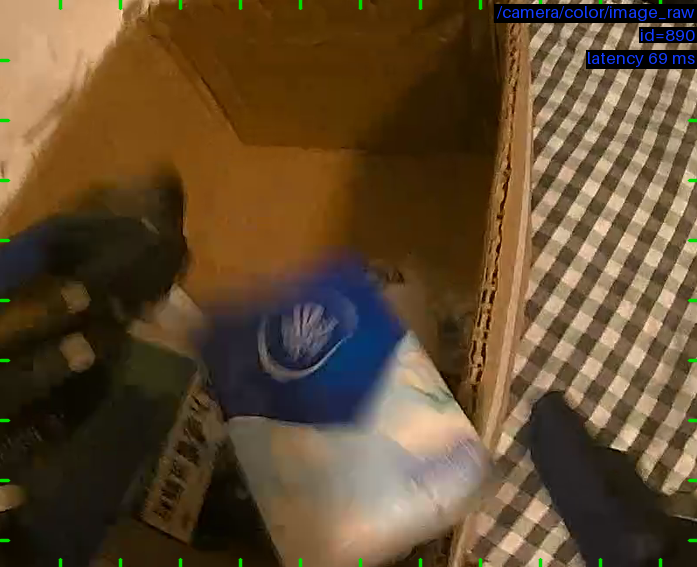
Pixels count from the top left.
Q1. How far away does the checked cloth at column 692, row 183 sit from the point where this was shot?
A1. 290 mm.

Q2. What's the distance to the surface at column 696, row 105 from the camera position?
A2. 305 mm.

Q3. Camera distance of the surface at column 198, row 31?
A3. 286 mm.

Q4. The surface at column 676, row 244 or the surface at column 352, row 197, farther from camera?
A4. The surface at column 352, row 197.

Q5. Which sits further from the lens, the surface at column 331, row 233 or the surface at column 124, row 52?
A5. The surface at column 331, row 233.

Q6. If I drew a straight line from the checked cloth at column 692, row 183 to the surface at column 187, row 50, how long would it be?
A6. 332 mm.

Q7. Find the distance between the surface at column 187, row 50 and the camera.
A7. 304 mm.

